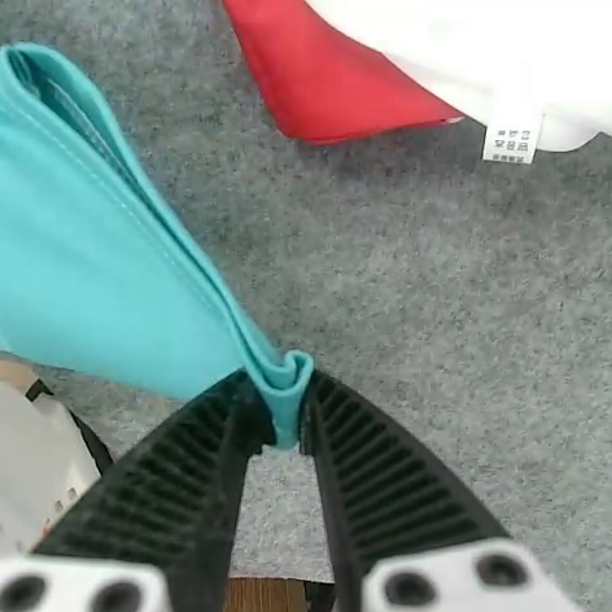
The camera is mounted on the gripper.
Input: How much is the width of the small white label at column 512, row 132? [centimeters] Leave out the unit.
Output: 1.4
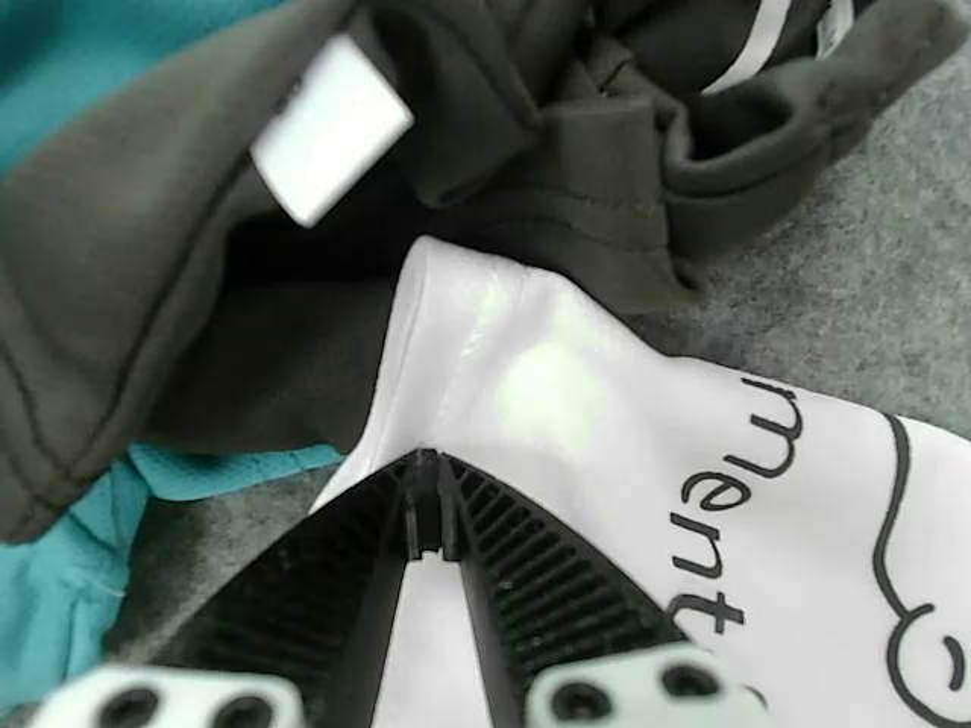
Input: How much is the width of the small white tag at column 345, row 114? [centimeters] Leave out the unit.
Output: 1.6
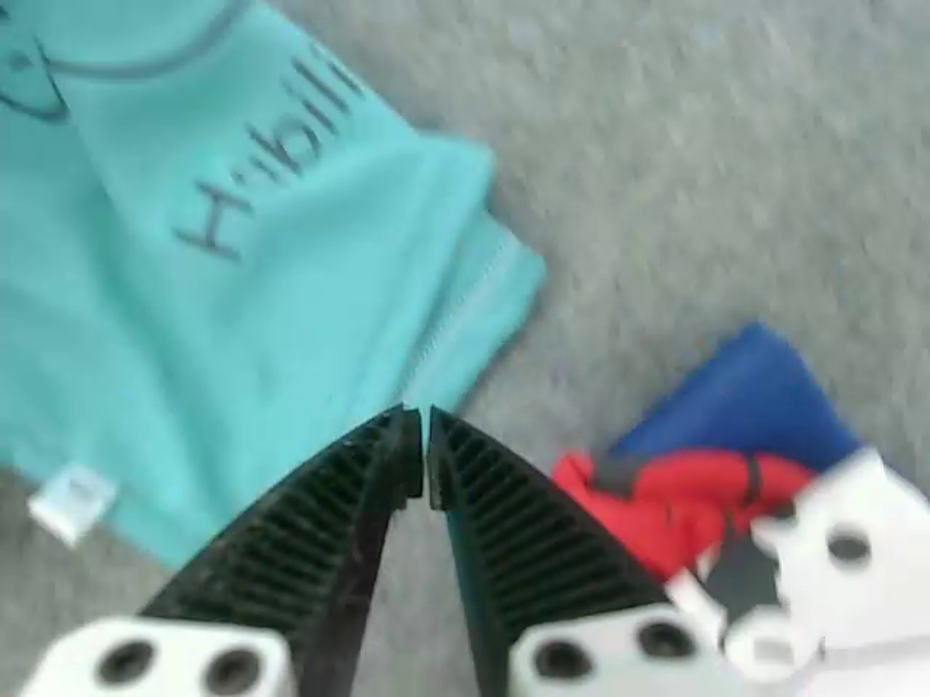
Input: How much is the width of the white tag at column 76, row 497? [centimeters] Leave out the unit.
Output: 2.3
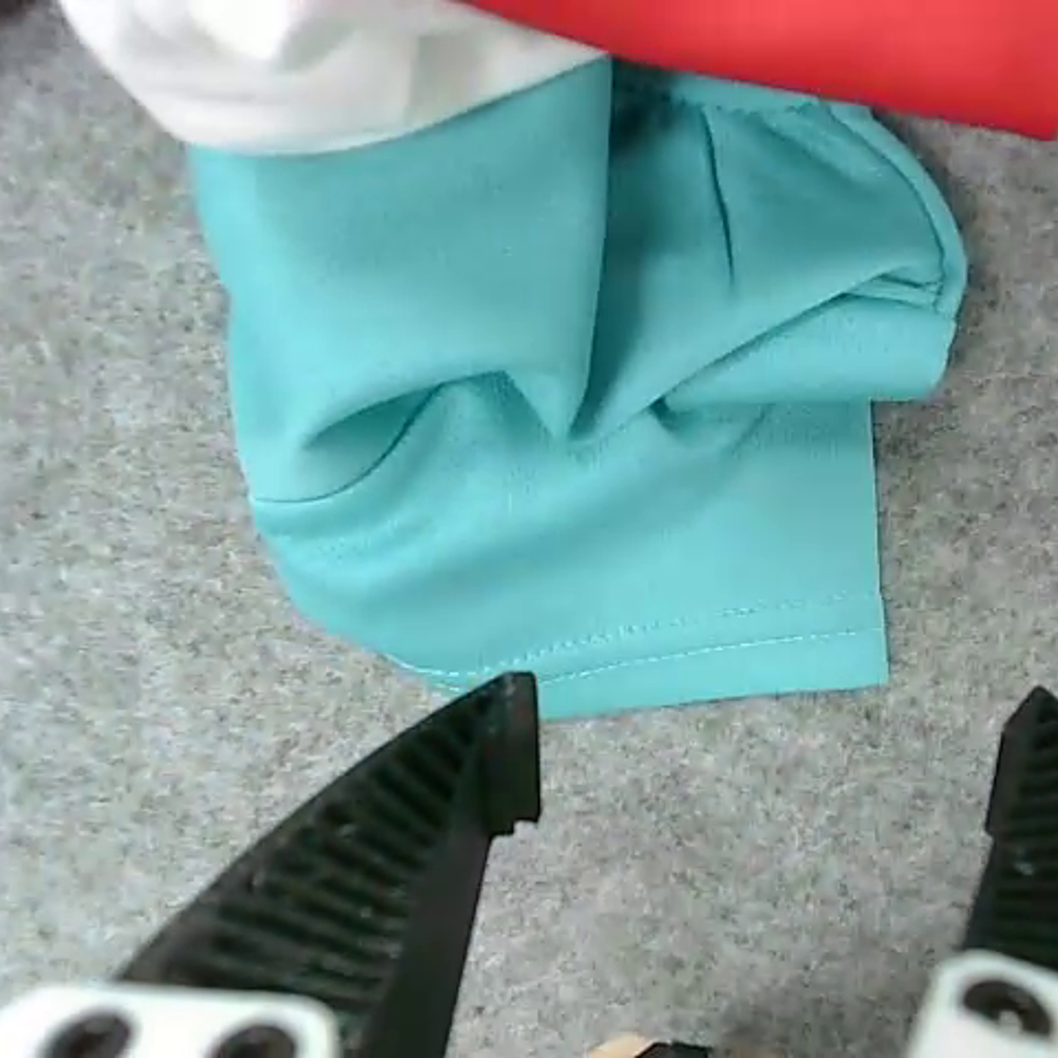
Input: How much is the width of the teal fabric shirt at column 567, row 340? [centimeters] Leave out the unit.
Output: 10.7
